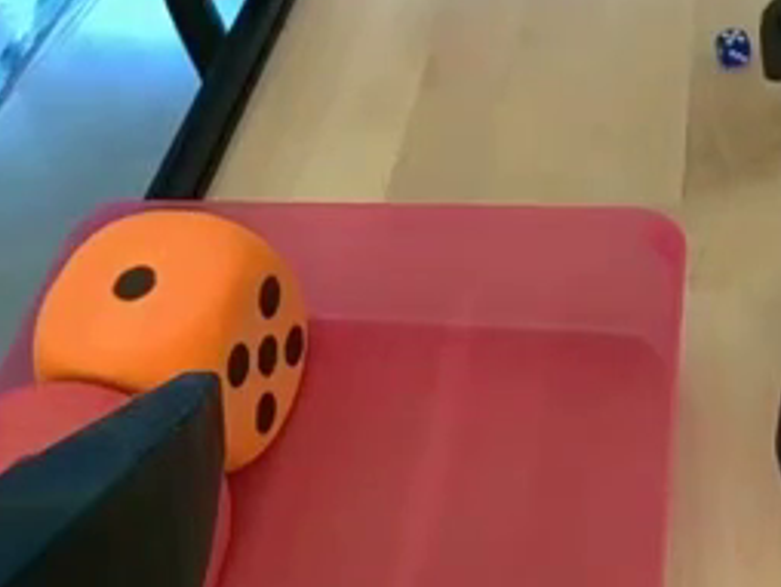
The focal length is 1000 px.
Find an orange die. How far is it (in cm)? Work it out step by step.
Location: (176, 293)
Endpoints: (66, 267), (299, 378)
Span in pixels = √((299 - 66)² + (378 - 267)²) = 258 px
True span ≈ 10.2 cm
Depth = focal length · true span / span in pixels = 1000 · 10.2 / 258 = 39.5 cm
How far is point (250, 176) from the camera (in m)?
0.540
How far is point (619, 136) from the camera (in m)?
0.488
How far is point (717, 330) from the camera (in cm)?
39.9
